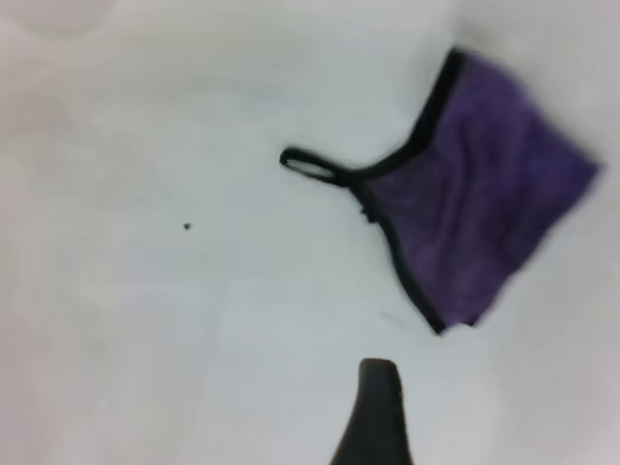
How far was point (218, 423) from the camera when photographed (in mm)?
424

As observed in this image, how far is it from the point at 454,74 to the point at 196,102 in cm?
14.9

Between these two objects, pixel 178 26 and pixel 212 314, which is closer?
pixel 178 26

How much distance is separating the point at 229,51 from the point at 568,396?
0.947 ft

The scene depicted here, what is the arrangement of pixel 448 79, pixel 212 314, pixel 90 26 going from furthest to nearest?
pixel 212 314 → pixel 90 26 → pixel 448 79

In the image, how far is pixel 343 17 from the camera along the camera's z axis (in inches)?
13.19

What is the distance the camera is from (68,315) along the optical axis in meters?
0.423

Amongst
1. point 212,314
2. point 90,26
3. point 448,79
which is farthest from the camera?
point 212,314

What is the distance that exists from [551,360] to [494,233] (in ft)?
0.291

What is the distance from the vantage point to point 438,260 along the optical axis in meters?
0.360

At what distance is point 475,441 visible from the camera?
0.393 m

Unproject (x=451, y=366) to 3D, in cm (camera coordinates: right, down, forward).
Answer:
(8.8, 8.4, 38.3)

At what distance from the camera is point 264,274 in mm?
388

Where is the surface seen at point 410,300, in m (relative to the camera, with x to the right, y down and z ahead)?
(0.062, 0.042, 0.375)

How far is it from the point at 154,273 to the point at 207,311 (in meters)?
0.043

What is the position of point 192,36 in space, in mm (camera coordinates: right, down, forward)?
(-67, -113, 353)

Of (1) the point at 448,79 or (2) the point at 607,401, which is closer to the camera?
(1) the point at 448,79

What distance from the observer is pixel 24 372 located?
17.39 inches

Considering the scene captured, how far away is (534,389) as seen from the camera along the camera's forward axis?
377mm

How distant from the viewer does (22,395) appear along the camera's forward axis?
447mm

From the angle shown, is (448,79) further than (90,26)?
No

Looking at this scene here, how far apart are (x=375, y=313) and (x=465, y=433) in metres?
0.098

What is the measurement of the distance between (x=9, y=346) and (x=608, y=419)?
0.402 meters
